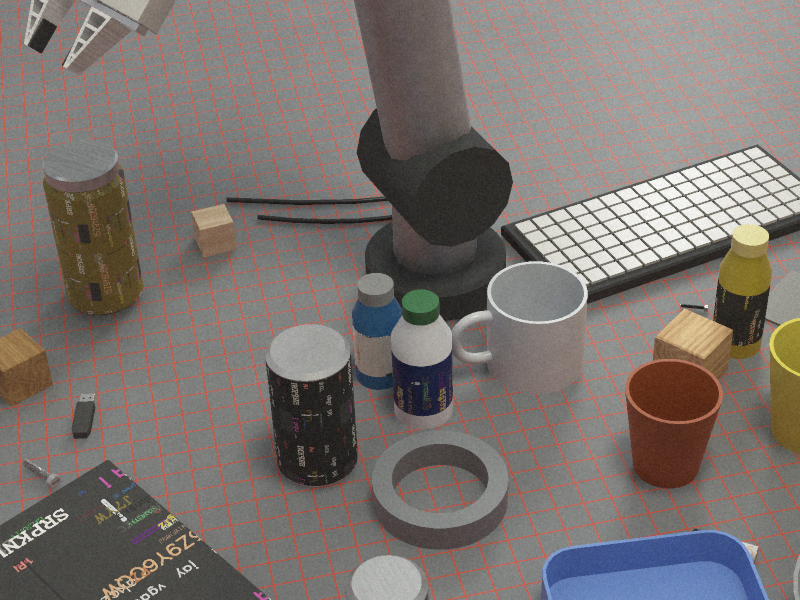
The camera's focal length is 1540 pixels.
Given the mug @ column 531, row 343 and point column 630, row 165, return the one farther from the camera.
point column 630, row 165

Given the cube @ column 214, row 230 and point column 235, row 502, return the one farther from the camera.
the cube @ column 214, row 230

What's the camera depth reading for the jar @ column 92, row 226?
about 135cm

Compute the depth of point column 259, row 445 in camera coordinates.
about 128cm

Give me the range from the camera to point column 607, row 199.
about 151cm

